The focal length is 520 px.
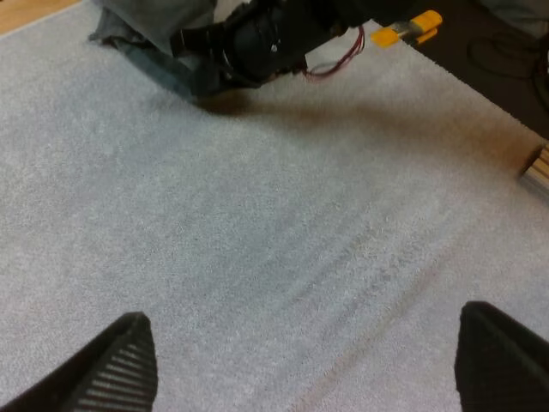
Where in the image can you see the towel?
[146,34]

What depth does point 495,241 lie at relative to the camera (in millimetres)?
548

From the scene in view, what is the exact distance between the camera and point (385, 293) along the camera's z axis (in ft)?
1.62

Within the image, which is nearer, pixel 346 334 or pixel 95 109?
pixel 346 334

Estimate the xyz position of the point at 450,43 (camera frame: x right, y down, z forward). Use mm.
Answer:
(312, -325, 995)

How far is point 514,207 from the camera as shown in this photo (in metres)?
0.58

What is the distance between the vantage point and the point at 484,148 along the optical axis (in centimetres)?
61.8

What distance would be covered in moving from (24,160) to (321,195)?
0.956ft

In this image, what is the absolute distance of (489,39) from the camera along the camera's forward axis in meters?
1.04

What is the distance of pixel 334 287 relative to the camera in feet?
1.60

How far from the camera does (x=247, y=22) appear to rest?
1.550 ft

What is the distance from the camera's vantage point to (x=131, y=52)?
603 millimetres

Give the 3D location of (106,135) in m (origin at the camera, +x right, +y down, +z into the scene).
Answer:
(-0.182, -0.082, 0.537)

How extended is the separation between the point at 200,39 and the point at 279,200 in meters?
0.17

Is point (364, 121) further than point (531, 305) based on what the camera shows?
Yes

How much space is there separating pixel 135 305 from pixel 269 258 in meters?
0.13

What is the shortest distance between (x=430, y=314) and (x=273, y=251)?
0.517 ft

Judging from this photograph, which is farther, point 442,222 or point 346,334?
point 442,222
